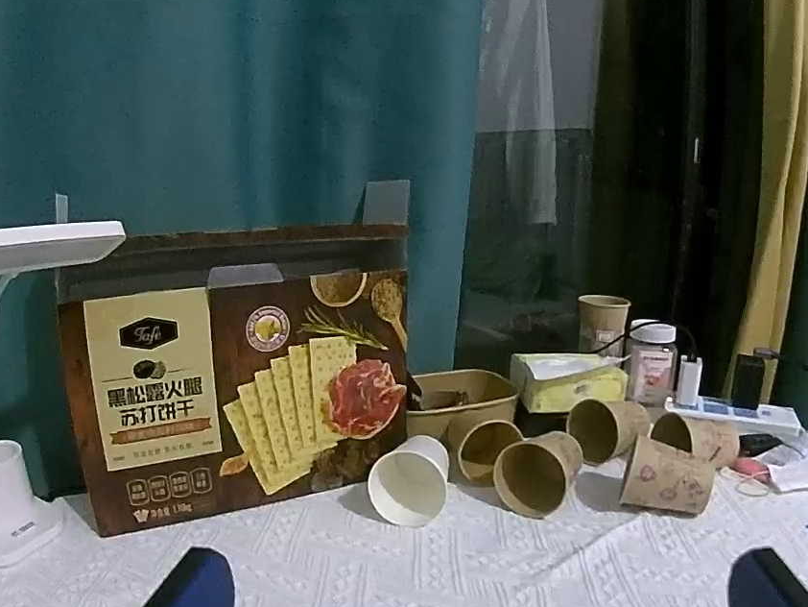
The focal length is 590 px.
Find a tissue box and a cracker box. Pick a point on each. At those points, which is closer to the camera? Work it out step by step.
Tissue box: at (552, 382), depth ≈ 68.2 cm
Cracker box: at (232, 370), depth ≈ 48.5 cm
Comparison: 48.5 < 68.2
Closer to the camera: cracker box
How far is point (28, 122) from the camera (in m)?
0.386
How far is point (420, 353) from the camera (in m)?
0.727
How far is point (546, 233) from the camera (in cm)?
148.6
